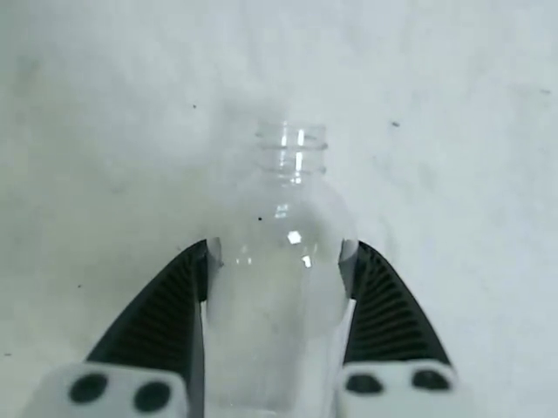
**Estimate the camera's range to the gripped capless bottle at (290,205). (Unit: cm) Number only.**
12.8

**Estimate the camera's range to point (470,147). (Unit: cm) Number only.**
12.9

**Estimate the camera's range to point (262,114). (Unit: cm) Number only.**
12.5

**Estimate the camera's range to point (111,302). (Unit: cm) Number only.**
14.3

